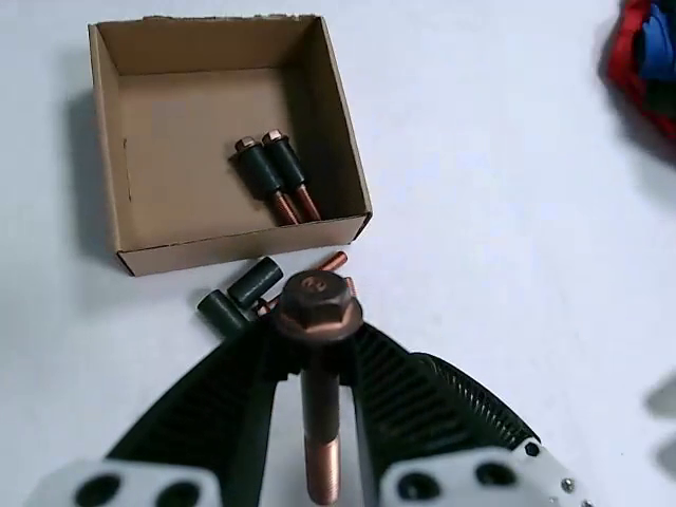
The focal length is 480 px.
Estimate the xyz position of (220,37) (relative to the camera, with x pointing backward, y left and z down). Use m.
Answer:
(-0.356, 0.088, -0.161)

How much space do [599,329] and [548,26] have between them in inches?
11.57

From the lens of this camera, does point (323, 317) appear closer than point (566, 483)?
Yes

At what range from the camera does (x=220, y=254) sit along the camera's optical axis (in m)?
0.32

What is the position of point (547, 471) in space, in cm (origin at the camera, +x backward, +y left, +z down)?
(-21.2, -9.3, 9.7)

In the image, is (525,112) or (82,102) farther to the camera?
(525,112)

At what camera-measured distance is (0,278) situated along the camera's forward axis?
0.995ft

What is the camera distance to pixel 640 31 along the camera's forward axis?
0.43 metres

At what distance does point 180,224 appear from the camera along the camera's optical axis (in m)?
0.34

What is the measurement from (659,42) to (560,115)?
0.10 meters

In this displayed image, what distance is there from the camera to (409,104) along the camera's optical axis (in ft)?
1.35

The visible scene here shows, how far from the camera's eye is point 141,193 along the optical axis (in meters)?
0.34

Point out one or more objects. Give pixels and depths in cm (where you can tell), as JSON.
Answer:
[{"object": "copper-coloured threaded metal bolt", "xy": [319, 424]}, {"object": "white desk", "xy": [507, 211], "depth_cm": 39.3}, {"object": "open brown cardboard box", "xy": [343, 158], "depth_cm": 34.2}]

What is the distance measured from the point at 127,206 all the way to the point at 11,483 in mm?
176

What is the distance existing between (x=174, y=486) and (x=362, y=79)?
1.279ft

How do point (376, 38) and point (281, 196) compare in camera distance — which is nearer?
point (281, 196)

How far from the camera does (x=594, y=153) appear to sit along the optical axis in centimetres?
42.5

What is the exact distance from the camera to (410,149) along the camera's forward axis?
0.40 m
